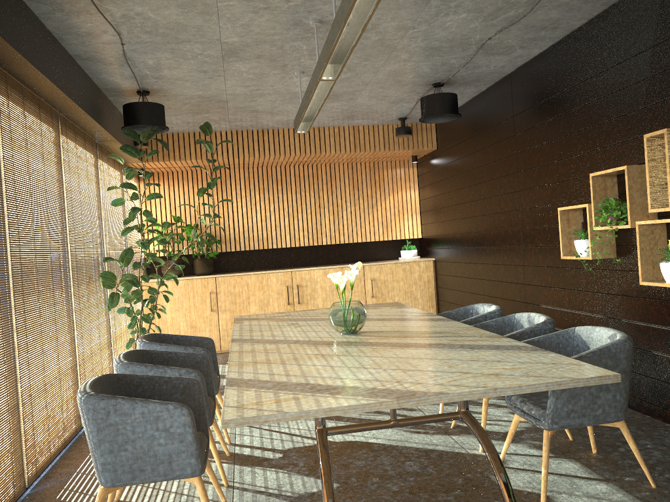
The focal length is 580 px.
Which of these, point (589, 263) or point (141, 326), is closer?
point (589, 263)

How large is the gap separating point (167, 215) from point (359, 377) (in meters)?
7.62

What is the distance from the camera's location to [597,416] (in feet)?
11.5

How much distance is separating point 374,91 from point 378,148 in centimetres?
212

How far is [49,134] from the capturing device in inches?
206

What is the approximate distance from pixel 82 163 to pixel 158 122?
928 mm

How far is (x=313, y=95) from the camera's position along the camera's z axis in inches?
191

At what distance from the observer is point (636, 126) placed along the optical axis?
4745 mm

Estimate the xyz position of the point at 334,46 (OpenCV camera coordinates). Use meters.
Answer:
(-0.01, -1.31, 3.71)

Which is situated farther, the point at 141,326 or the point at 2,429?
the point at 141,326

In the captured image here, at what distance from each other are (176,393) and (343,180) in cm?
712

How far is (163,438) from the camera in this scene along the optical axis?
10.1 ft

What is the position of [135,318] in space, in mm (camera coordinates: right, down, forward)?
(-2474, 838, 7181)

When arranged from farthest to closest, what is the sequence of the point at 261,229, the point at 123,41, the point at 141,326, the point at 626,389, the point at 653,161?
1. the point at 261,229
2. the point at 141,326
3. the point at 123,41
4. the point at 653,161
5. the point at 626,389

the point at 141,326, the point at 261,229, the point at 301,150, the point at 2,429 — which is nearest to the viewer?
the point at 2,429

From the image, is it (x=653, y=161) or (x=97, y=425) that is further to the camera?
(x=653, y=161)

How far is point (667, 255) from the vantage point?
14.1 feet

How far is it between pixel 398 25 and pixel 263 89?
2195 millimetres

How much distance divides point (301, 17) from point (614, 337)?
11.1 ft

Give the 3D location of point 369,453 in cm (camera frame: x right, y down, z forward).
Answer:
(26, 156, 444)

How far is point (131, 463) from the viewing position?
3065 mm

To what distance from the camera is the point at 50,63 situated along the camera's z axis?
15.1ft

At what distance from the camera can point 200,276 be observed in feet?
30.9
